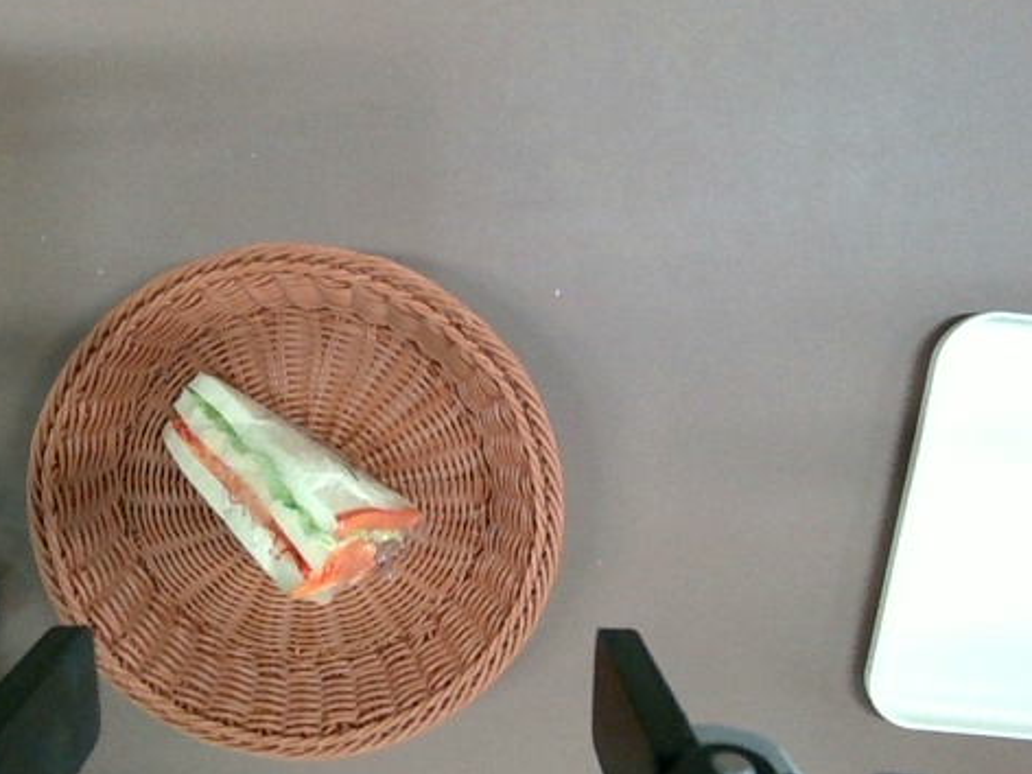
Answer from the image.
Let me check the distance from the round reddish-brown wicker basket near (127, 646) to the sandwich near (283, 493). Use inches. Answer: Straight line: 6.3 in.
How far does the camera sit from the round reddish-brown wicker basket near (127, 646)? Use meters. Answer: I'd estimate 0.489 m.
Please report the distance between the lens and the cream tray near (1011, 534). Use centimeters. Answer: I'd estimate 51.4 cm.
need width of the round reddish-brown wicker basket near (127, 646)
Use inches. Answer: Maybe 11.5 in.
